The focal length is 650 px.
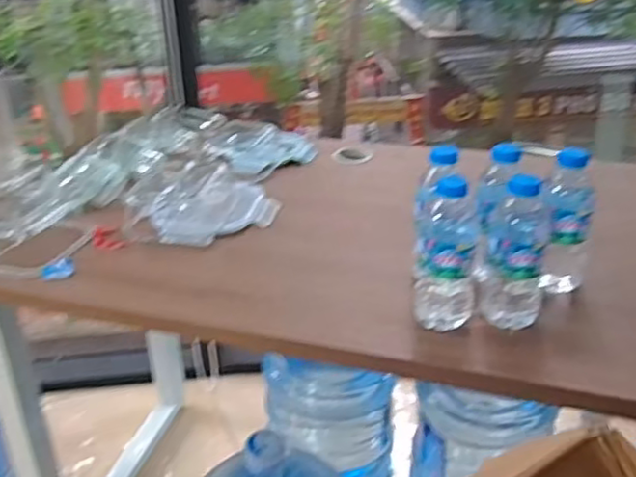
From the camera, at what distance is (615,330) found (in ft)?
2.326

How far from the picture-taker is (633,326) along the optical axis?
71.7 cm

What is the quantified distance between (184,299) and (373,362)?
0.237 metres

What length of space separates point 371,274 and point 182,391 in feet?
2.906

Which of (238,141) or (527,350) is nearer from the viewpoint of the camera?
(527,350)

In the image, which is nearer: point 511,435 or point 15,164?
point 15,164

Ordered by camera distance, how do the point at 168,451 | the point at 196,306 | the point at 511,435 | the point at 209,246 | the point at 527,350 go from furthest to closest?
the point at 168,451 → the point at 511,435 → the point at 209,246 → the point at 196,306 → the point at 527,350

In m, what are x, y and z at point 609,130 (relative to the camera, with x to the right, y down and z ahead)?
(0.828, -0.311, 1.876)

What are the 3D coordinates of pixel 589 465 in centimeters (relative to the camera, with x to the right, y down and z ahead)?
(14.6, 12.2, 37.0)

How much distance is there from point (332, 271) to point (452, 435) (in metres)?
0.486

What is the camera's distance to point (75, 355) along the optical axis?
5.836 feet

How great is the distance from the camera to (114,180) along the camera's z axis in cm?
101.4

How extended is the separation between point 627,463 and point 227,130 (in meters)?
0.925

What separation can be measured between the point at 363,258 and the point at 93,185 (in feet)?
1.447

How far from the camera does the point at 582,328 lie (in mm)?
713

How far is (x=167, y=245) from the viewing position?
2.925 ft

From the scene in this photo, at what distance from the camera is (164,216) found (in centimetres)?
90.0

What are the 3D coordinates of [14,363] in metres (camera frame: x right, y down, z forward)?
(-0.475, 0.194, 1.025)

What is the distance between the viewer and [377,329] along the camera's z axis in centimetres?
74.6

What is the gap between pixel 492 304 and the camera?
0.753 meters

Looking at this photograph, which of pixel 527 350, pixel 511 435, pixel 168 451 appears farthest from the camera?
pixel 168 451

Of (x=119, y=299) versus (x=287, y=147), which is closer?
(x=119, y=299)

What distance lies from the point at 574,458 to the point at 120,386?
1.722 m
